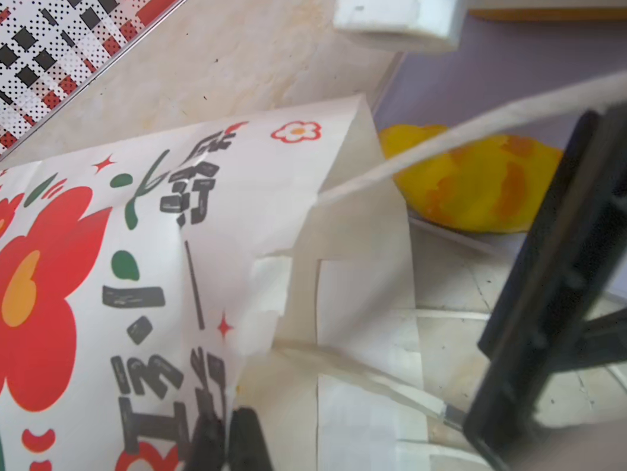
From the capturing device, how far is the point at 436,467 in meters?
0.230

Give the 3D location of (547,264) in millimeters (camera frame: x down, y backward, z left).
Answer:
(5, -92, -45)

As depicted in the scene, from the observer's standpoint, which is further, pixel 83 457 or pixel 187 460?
pixel 83 457

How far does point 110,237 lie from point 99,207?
0.074ft

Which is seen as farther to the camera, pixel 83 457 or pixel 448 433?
pixel 448 433

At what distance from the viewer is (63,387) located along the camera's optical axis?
0.120m

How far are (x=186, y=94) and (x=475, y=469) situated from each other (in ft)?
1.192

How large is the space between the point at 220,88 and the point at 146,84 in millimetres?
104

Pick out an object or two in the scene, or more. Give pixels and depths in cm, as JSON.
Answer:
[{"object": "yellow bread", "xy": [468, 181], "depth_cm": 25.1}]

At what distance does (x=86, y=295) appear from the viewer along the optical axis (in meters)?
0.128

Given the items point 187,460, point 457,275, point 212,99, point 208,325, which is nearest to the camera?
point 187,460

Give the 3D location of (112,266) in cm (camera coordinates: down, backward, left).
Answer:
(1.0, -12.9, 7.0)

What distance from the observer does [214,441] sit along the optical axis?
0.081m

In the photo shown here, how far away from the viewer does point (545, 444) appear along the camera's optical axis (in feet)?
0.338

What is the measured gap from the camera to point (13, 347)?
0.437 ft

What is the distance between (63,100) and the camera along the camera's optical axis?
475 mm

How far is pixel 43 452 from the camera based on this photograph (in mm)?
116

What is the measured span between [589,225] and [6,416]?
170mm
